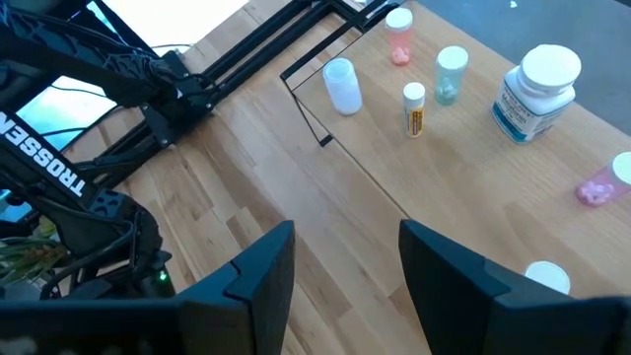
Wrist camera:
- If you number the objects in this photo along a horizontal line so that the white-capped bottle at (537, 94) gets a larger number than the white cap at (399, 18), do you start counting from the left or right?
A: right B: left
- B: left
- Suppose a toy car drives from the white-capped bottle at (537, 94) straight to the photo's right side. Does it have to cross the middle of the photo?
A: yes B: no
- B: no
